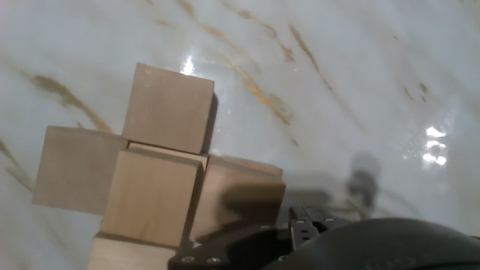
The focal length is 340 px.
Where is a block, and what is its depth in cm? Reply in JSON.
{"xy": [80, 150], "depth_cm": 24.8}
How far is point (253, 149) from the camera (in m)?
0.319
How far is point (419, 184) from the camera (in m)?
0.332
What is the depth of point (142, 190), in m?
0.208
